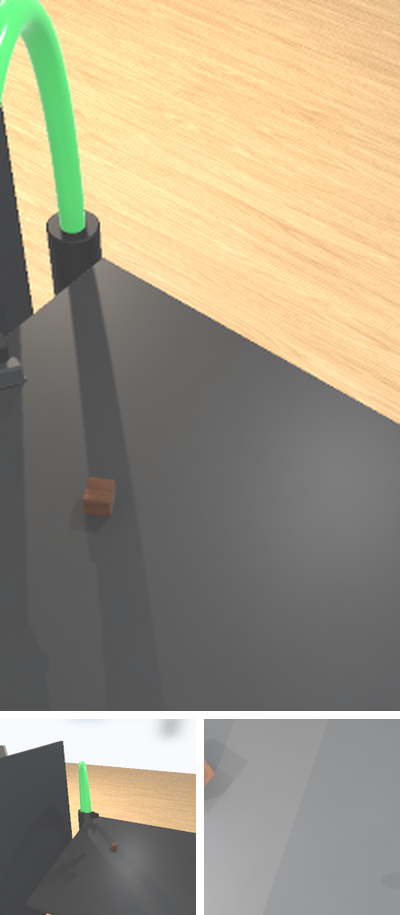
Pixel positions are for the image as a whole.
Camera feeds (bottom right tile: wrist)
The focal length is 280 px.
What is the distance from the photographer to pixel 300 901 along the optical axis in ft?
0.737

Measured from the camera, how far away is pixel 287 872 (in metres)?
0.230

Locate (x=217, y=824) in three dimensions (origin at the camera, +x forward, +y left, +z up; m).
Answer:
(0.238, 0.068, -0.006)

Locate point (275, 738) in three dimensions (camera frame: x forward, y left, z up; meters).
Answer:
(0.258, 0.022, 0.068)

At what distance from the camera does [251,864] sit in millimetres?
231

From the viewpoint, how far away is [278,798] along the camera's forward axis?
0.803 feet

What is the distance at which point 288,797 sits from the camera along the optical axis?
0.245 m

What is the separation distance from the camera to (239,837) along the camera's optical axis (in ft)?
0.774

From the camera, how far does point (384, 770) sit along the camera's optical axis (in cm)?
25.4

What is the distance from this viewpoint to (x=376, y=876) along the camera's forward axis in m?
0.231

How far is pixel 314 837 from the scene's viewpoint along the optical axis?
238 millimetres
